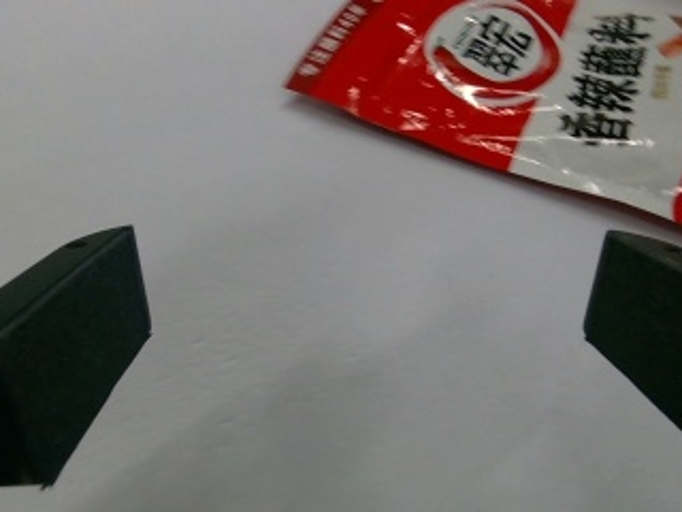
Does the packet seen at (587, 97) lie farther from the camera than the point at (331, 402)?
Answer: yes
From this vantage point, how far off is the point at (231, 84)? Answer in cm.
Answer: 21.7cm
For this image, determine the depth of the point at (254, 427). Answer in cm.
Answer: 13.0cm
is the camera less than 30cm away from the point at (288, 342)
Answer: yes
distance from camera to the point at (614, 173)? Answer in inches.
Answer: 7.3in
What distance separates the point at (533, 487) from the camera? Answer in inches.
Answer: 4.9in
